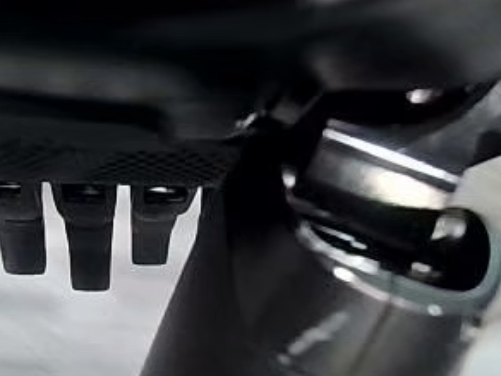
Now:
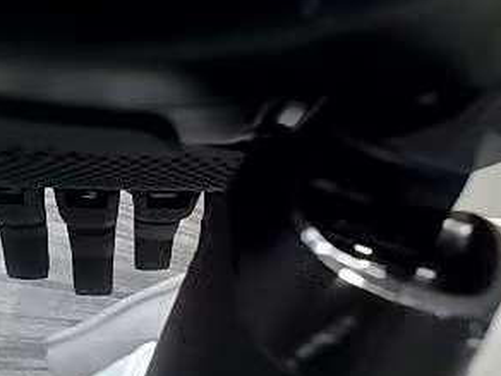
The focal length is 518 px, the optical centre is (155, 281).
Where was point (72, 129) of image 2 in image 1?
on the gripper
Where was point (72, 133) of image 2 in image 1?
on the gripper
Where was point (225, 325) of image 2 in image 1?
on the gripper
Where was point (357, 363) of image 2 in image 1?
on the gripper
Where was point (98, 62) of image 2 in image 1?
on the gripper
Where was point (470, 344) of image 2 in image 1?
on the gripper
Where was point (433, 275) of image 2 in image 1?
on the gripper
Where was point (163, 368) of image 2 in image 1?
on the gripper
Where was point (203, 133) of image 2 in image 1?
on the gripper
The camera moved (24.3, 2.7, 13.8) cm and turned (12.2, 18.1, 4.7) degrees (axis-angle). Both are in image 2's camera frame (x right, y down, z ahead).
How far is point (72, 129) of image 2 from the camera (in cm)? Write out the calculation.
Same point in image 1: it moves with the camera, so can't triangulate
Estimated depth ≈ 6.8 cm
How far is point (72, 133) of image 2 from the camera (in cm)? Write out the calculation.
Same point in image 1: it moves with the camera, so can't triangulate
Estimated depth ≈ 6.8 cm
